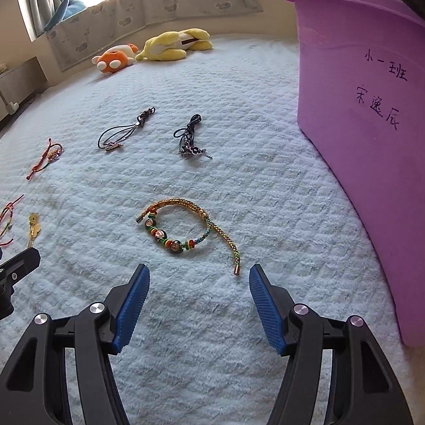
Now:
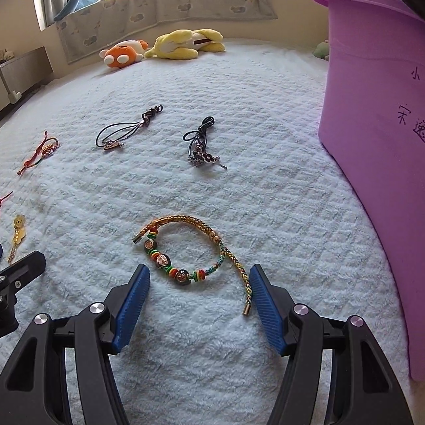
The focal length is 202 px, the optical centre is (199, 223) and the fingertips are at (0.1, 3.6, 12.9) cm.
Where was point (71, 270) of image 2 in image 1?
[84, 251]
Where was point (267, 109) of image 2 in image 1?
[250, 103]
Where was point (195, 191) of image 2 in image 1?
[185, 178]
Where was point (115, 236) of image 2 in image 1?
[120, 220]
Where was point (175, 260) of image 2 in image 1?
[170, 234]
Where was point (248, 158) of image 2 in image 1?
[231, 147]
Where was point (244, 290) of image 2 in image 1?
[228, 255]
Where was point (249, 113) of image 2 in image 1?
[233, 108]
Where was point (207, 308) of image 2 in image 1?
[197, 269]
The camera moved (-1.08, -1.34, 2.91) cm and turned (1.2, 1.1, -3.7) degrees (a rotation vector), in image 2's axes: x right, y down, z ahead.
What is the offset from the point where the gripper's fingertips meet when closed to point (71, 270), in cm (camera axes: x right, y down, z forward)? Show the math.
In image 1: (84, 251)
Lens distortion: too large to triangulate
Estimated depth ≈ 12.5 cm
Right of the camera ≈ -9.5 cm
Down from the camera ≈ 3.5 cm
Offset = (right, down, depth) - fingertips = (-9.5, 3.5, 12.5) - (0.1, 3.6, 12.9) = (-9.6, -0.1, -0.4) cm
Between the fingers? no
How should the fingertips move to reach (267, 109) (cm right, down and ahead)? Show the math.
In image 1: (250, 103)
Lens distortion: too large to triangulate
Estimated depth ≈ 23.5 cm
Right of the camera ≈ 9.4 cm
Down from the camera ≈ -15.6 cm
Offset = (right, down, depth) - fingertips = (9.4, -15.6, 23.5) - (0.1, 3.6, 12.9) = (9.3, -19.2, 10.6) cm
Between the fingers? no
